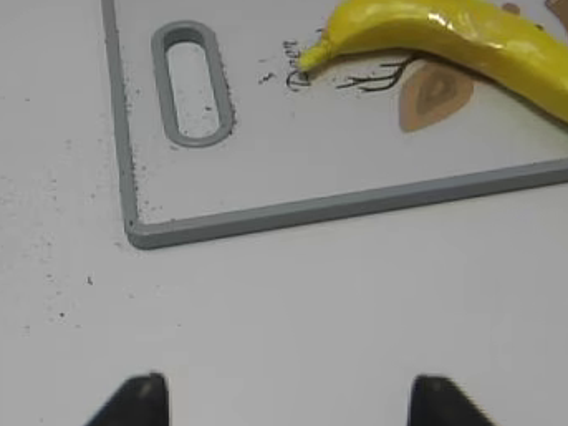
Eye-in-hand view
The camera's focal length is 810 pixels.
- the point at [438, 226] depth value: 42 cm
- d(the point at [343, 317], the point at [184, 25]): 23 cm
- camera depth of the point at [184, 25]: 51 cm
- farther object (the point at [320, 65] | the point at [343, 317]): The point at [320, 65]
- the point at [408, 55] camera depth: 49 cm
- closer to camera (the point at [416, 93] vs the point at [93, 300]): The point at [93, 300]
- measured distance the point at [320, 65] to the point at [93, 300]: 20 cm
